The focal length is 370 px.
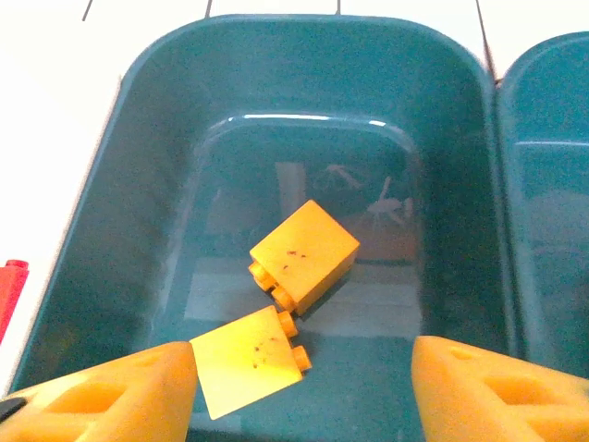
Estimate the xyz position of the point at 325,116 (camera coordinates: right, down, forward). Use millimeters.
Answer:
(19, -62, 219)

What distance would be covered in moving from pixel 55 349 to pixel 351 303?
12.7 centimetres

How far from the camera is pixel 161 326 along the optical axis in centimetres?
18.3

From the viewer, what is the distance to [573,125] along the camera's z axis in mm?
191

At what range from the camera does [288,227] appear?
0.544 ft

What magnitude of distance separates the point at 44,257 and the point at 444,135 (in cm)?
22.7

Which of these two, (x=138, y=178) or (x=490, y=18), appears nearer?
(x=138, y=178)

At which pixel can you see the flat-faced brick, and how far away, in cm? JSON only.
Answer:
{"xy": [248, 360], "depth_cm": 14.5}

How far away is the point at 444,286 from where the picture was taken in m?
0.169

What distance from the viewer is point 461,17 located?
25.8 cm

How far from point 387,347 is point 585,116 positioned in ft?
0.507

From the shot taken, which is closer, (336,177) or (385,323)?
(385,323)

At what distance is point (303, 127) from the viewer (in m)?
0.222

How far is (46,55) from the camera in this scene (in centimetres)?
27.2

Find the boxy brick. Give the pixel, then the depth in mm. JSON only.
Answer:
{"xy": [303, 253], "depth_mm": 161}

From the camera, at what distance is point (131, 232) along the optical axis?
17.2cm

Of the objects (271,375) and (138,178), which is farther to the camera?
(138,178)

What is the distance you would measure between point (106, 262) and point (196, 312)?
0.052 metres

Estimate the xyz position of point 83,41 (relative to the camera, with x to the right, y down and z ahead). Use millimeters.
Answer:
(-160, -136, 275)
